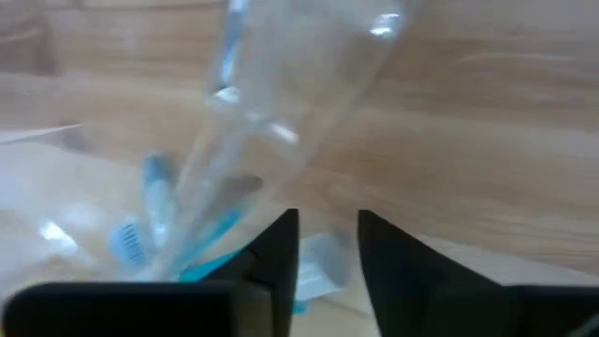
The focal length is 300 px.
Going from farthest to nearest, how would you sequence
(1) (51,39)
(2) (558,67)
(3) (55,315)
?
(1) (51,39) → (2) (558,67) → (3) (55,315)

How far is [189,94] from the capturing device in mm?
133

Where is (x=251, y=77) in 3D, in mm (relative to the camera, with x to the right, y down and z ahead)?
(-19, -36, 119)

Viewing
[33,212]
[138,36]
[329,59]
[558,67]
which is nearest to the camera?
[558,67]

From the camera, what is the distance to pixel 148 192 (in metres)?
0.165

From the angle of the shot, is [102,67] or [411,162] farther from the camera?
[102,67]

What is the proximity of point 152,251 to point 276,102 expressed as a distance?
0.411 ft

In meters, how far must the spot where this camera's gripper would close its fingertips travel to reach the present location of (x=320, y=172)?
0.021

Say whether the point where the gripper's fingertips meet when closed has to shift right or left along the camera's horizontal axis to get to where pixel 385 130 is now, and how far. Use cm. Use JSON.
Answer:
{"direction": "right", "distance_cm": 1.9}

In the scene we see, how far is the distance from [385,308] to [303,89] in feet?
0.252

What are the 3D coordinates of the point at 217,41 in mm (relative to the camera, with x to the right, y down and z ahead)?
(-32, -50, 120)

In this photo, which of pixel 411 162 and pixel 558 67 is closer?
pixel 558 67

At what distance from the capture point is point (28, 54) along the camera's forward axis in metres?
0.167

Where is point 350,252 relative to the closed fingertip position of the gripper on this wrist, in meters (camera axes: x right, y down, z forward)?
(0.011, 0.016, 0.017)

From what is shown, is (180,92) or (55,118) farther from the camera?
(55,118)

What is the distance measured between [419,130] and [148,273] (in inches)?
6.94

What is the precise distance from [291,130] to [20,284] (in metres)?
0.318

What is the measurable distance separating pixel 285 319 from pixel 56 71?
7.02 inches

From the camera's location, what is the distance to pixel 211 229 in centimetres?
15.4

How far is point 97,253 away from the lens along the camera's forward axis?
205 mm

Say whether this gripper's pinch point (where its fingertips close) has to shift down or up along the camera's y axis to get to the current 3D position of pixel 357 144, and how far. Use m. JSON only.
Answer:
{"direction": "up", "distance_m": 0.027}

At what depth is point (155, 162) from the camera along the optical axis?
0.509 ft

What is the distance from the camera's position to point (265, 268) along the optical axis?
0.065m

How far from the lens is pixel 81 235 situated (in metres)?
0.206

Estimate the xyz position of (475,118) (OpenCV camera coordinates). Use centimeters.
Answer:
(5.5, -1.6, 9.4)

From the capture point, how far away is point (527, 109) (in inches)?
3.46

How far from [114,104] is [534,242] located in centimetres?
18.8
